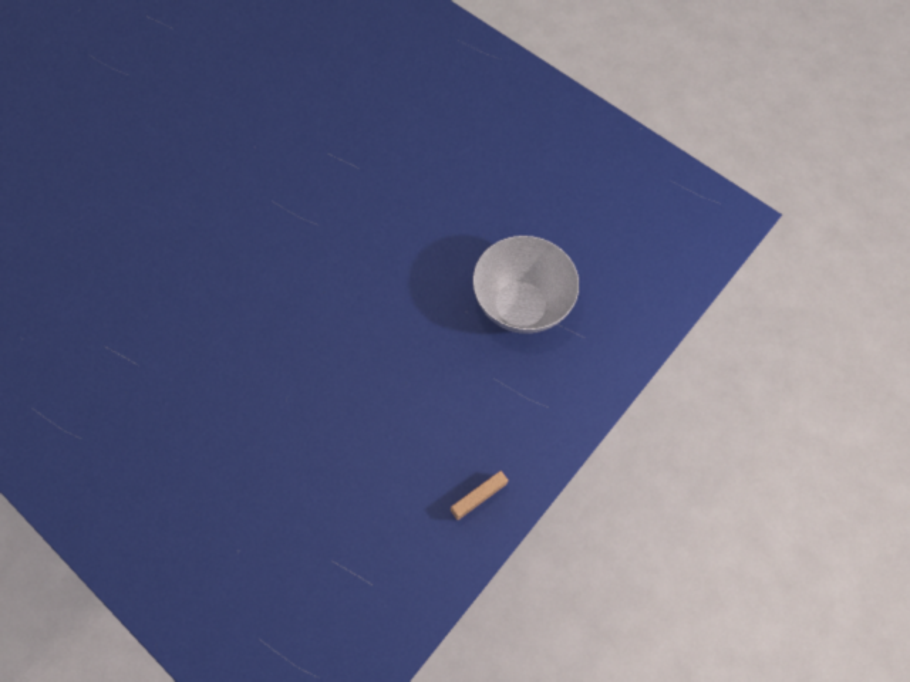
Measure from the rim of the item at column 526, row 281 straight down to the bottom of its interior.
~5.4 centimetres
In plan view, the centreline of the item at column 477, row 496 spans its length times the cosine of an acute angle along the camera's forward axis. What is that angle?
~51 deg
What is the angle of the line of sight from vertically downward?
~23 deg
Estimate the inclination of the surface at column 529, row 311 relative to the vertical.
~90 deg
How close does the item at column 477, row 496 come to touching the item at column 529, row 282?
~14.4 centimetres
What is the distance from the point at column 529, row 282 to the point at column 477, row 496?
~25.7 centimetres
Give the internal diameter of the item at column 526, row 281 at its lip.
~11.0 centimetres
